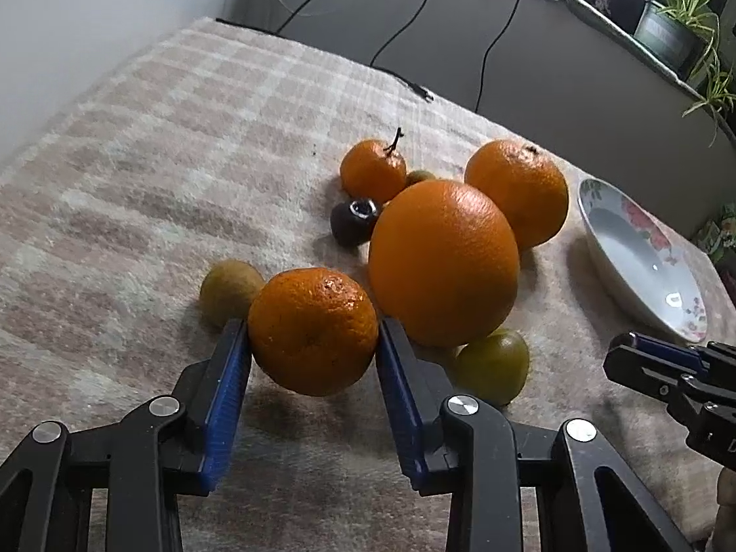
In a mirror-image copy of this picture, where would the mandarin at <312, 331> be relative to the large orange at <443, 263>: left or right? right
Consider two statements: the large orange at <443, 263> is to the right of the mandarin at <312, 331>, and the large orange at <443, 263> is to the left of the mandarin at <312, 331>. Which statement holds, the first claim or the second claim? the first claim
